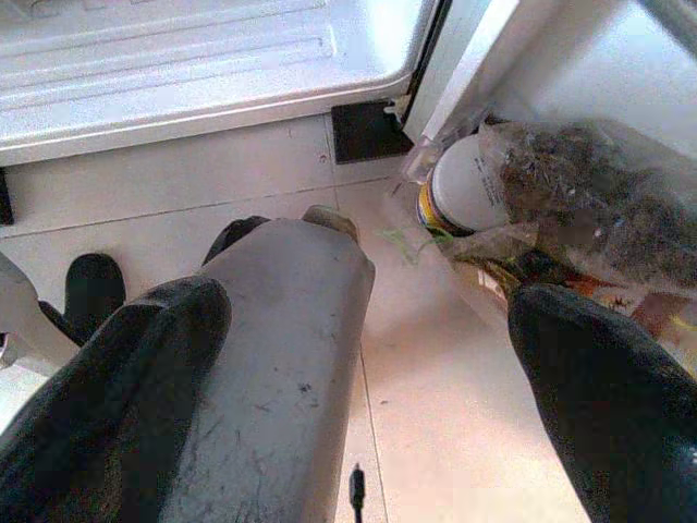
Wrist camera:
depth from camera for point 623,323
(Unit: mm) 74 millimeters.
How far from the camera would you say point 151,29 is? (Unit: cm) 44.5 centimeters.
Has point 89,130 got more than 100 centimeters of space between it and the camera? Nope.
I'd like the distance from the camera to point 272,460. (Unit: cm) 9.3 centimeters.
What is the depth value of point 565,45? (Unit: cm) 24.9 centimeters.
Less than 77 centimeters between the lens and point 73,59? Yep.
